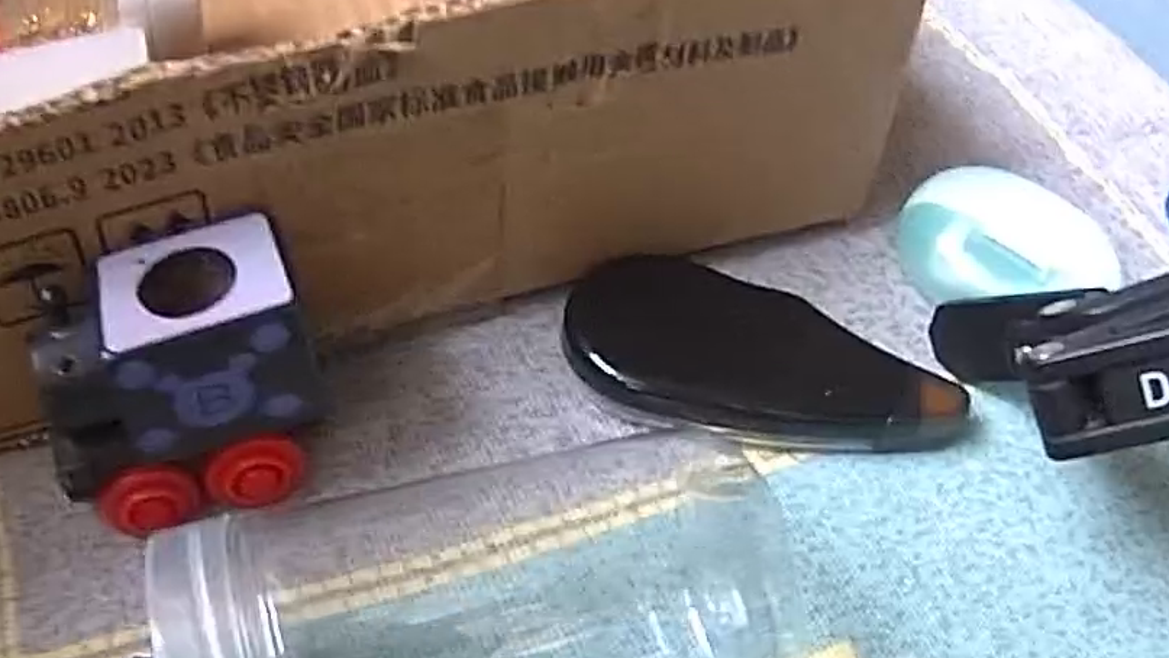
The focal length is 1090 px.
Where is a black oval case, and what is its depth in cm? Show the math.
Pixel: (742, 364)
Endpoints: (565, 305), (963, 436)
Apparent size = √((963 - 565)² + (436 - 305)²) = 419 px
Physical size ≈ 9.2 cm
Distance = focal length × physical size / apparent size = 1090 × 9.2 / 419 = 23.9 cm
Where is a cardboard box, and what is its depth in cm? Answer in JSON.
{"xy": [394, 167], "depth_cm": 19.5}
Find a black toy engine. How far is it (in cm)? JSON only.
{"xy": [184, 370], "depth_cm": 17.4}
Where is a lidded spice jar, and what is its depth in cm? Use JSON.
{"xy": [19, 3], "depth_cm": 21.5}
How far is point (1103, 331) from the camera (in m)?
0.17
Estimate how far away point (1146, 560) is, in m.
0.21
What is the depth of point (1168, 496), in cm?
21.7
